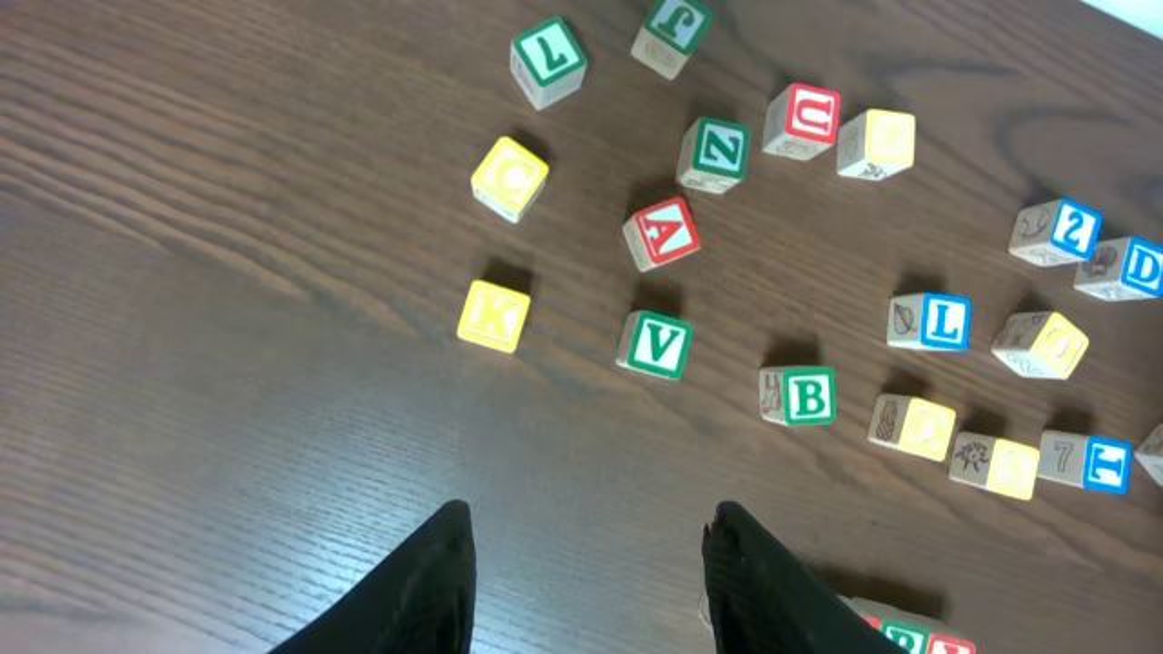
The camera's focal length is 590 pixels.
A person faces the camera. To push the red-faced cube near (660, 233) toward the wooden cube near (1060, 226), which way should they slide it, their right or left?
left

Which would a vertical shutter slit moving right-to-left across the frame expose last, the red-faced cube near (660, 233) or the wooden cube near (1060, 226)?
the red-faced cube

